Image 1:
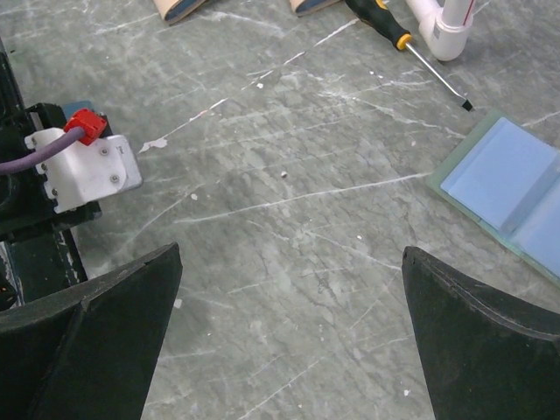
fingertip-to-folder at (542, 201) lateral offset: right 213 mm
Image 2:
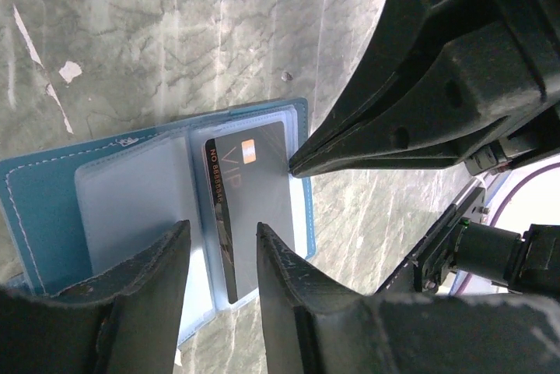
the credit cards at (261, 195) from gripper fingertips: 38 mm
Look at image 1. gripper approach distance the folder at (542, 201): 135 mm
